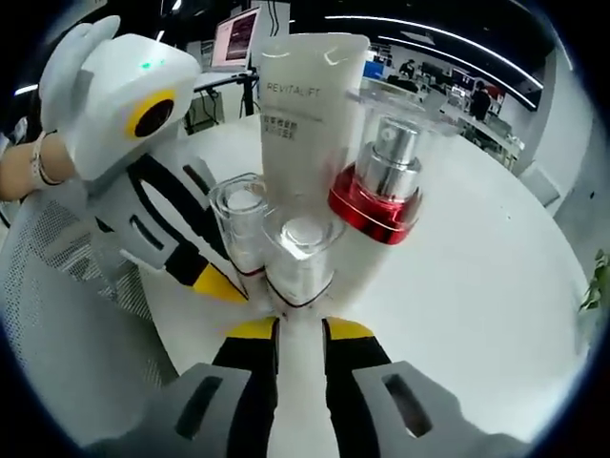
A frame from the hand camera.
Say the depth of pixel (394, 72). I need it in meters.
approx. 2.010 m

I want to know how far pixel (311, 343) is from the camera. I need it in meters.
approx. 0.150 m

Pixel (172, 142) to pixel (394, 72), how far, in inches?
approx. 126.5 in

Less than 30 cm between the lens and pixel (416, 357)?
yep

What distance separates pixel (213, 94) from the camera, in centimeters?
approx. 72.9 cm

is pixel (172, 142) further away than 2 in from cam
yep

